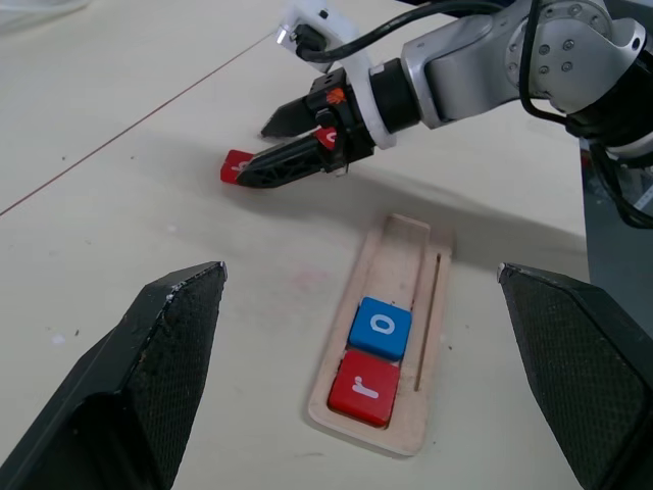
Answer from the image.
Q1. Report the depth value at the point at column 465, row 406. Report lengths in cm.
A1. 19.8

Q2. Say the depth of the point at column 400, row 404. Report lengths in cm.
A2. 19.0

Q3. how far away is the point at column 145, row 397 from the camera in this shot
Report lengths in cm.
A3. 6.1

